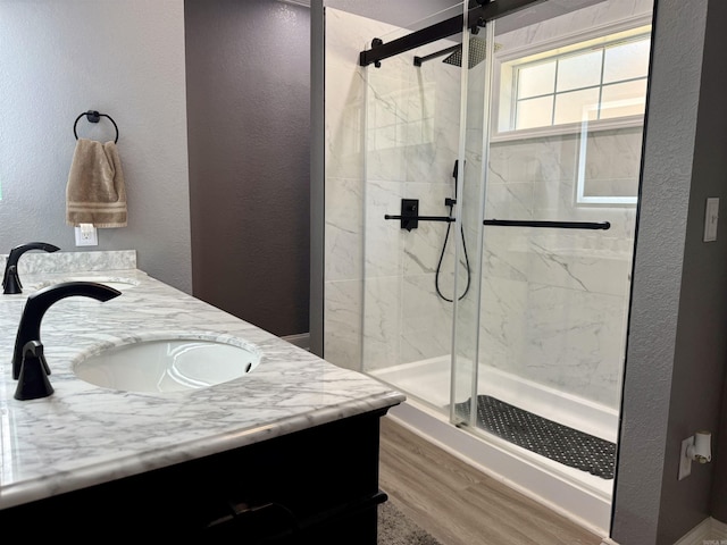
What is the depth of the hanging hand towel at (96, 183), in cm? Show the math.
Edges: (96, 140), (97, 228)
True size ≈ 33.4 cm
Size in the image = √((97 − 96)² + (228 − 140)²) = 88 px
Focal length ≈ 510 px
Distance from the camera = focal length × true size / size in the image = 510 × 33.4 / 88 = 193.6 cm
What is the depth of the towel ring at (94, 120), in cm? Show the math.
Edges: (72, 126), (119, 131)
True size ≈ 18.2 cm
Size in the image = √((119 − 72)² + (131 − 126)²) = 47 px
Distance from the camera = focal length × true size / size in the image = 510 × 18.2 / 47 = 197.5 cm
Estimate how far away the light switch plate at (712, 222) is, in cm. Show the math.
Edges: (713, 197), (709, 242)
True size ≈ 12.5 cm
Size in the image = √((713 − 709)² + (242 − 197)²) = 45 px
Distance from the camera = focal length × true size / size in the image = 510 × 12.5 / 45 = 141.7 cm
